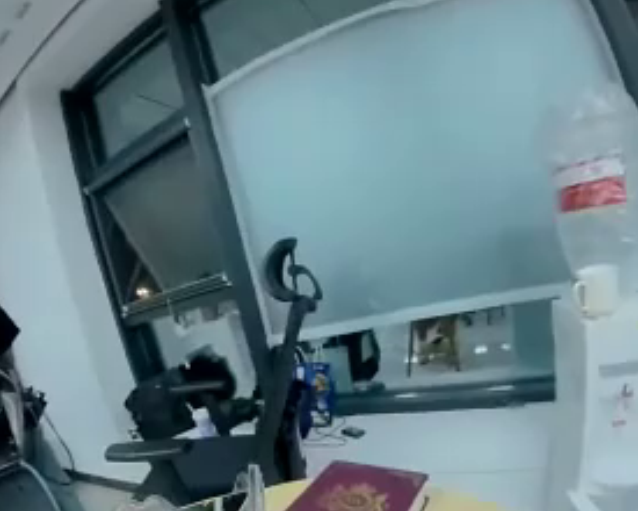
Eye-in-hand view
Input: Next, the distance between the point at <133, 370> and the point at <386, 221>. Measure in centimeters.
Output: 161.5 cm or so.
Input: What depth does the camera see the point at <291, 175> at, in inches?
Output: 60.8 in from the camera.
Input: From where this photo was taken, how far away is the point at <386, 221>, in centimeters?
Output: Its depth is about 142.9 cm.
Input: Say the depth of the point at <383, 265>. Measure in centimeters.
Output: 144.2 cm or so.
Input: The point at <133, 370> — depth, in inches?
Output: I'd say 71.6 in.
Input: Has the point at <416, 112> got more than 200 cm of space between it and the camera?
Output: No.
